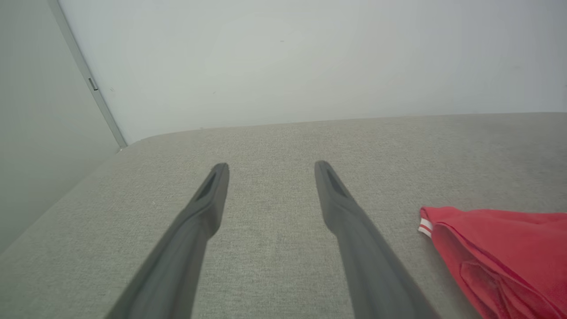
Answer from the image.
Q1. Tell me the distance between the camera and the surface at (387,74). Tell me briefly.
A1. Estimated at 0.595 meters.

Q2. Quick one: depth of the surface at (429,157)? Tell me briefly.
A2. 0.320 meters, roughly.

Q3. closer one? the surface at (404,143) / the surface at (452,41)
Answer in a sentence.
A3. The surface at (404,143) sits closer.

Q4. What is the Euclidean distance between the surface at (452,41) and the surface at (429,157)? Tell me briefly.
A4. About 0.434 meters.

